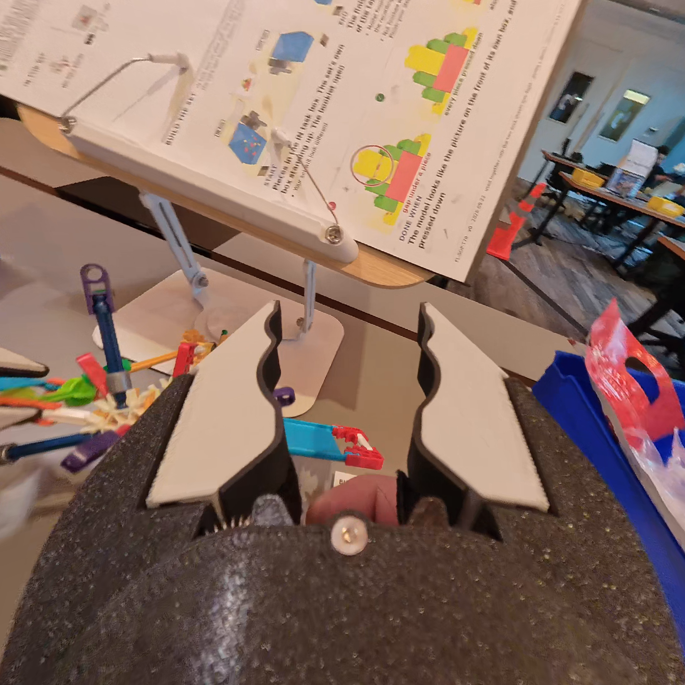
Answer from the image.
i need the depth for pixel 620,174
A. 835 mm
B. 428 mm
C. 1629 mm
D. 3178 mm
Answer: D
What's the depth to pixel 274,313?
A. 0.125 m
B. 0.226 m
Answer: A
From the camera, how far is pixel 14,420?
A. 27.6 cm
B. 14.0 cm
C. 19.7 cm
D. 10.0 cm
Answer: B
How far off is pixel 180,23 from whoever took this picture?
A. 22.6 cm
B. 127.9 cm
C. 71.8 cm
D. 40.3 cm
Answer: A
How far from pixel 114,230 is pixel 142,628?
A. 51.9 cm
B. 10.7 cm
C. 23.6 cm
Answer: A
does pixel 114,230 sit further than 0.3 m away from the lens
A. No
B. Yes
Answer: B
